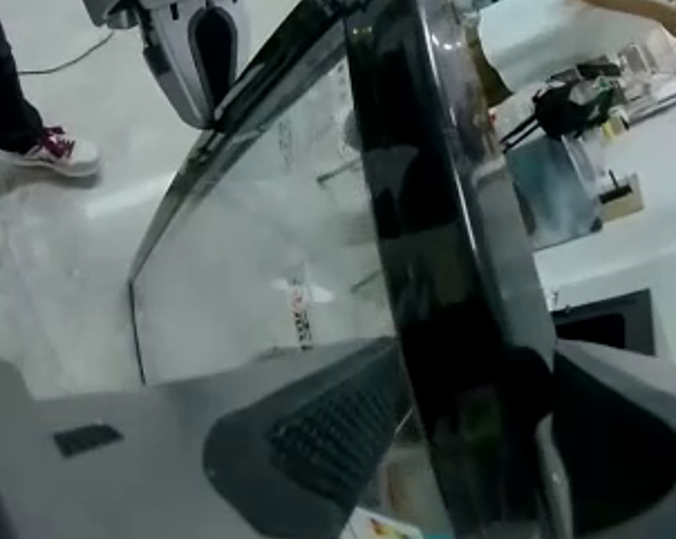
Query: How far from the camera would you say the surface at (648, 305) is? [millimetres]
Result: approximately 286 millimeters
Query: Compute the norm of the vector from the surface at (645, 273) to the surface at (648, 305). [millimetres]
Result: approximately 1198 millimeters
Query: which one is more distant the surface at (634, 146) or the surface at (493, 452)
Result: the surface at (634, 146)
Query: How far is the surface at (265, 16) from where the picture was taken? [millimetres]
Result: approximately 1428 millimeters
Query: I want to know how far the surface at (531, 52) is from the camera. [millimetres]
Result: approximately 797 millimeters
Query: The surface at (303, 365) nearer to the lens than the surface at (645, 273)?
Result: yes
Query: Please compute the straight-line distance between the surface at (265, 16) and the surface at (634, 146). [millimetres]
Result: approximately 2814 millimeters
